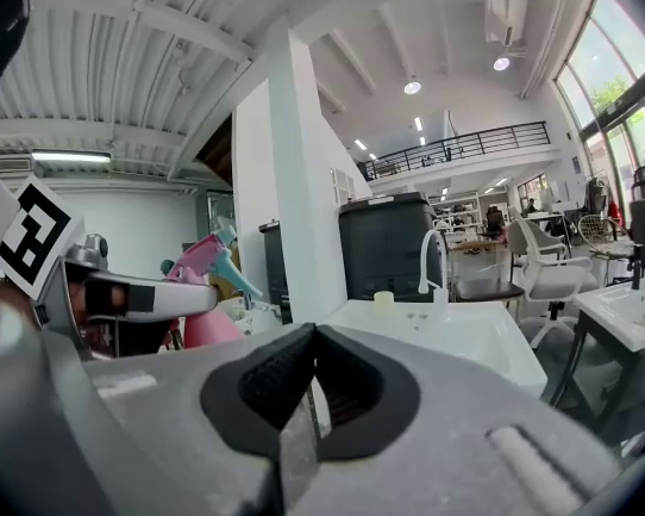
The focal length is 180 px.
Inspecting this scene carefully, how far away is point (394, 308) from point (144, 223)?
4330 millimetres

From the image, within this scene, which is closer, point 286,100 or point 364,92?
point 286,100

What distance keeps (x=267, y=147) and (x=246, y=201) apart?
0.713 metres

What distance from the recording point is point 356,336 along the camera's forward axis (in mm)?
93

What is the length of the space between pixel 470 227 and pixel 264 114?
5.767 m

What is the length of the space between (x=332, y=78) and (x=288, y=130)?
477.5 cm

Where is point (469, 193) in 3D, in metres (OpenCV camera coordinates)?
(4.663, -1.888, 4.611)

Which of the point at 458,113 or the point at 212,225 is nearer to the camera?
the point at 212,225

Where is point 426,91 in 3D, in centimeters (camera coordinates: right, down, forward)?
(330.0, -493.2, 373.8)

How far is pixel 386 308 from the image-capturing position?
0.767 m

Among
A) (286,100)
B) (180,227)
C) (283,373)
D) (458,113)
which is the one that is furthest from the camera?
(458,113)

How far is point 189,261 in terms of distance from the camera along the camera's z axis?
15.6 centimetres

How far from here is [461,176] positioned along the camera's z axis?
13.959 ft

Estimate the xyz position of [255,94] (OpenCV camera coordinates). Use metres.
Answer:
(-0.763, -1.877, 1.511)

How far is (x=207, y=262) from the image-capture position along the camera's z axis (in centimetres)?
16.0

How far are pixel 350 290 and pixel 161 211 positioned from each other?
407.2cm

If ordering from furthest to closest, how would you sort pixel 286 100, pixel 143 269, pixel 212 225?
pixel 143 269, pixel 212 225, pixel 286 100

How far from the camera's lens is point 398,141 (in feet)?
16.756

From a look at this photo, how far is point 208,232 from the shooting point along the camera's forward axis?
2057 millimetres

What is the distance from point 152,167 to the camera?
7.828 feet

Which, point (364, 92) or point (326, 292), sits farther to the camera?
point (364, 92)

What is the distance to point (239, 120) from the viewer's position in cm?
141.0

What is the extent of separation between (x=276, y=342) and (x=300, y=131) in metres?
0.927
